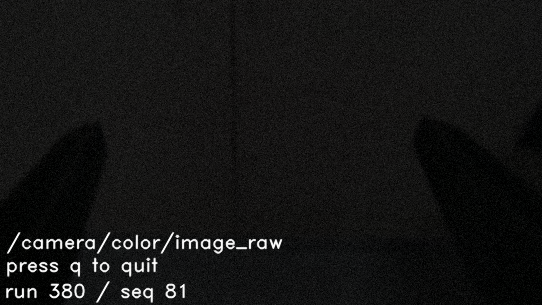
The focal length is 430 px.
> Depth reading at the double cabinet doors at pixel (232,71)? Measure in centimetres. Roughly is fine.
53cm.
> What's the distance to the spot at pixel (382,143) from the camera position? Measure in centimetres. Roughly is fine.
63cm.
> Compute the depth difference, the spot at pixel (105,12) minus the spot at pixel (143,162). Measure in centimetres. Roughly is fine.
-15cm.
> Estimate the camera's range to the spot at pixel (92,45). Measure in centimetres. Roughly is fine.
49cm.
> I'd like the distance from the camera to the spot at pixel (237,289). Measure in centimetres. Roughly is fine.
79cm.
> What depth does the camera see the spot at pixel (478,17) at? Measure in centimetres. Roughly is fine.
51cm.
